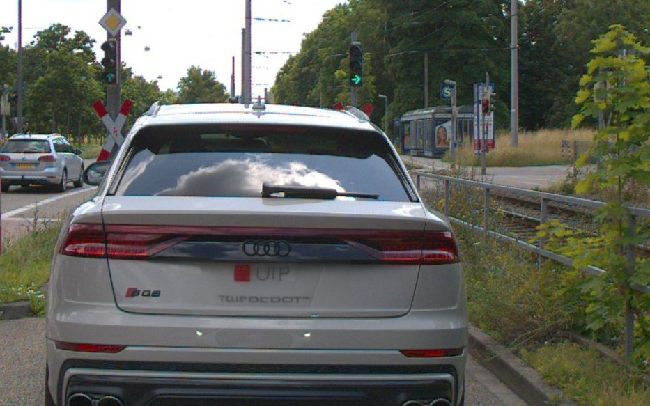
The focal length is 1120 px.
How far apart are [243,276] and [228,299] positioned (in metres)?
0.11

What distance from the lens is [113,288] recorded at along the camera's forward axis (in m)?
4.66

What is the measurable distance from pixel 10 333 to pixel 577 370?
14.9ft

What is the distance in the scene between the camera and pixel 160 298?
4631 mm

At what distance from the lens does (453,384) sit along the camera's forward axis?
474cm

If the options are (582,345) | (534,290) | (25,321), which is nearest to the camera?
(582,345)

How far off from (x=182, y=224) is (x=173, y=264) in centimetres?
16

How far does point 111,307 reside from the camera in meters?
4.67

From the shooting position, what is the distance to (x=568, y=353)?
7208 millimetres

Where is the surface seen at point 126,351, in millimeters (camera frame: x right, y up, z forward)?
(-822, -585, 4655)

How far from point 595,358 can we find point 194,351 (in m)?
3.19

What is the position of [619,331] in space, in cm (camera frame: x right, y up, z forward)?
(199, -82, 777)

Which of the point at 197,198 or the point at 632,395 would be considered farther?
the point at 632,395

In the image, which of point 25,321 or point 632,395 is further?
point 25,321

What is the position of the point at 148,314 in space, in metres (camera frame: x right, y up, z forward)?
(-0.73, -0.43, 4.62)

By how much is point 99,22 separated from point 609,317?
15.6 m

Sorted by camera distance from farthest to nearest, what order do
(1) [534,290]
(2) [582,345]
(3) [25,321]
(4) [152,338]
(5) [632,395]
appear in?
(3) [25,321]
(1) [534,290]
(2) [582,345]
(5) [632,395]
(4) [152,338]

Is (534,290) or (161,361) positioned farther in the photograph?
(534,290)

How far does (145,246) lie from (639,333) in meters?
3.60

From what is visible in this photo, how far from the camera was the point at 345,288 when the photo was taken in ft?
15.6

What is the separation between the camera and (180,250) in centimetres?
472

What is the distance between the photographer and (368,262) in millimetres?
4798

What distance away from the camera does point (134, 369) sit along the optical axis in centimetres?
462
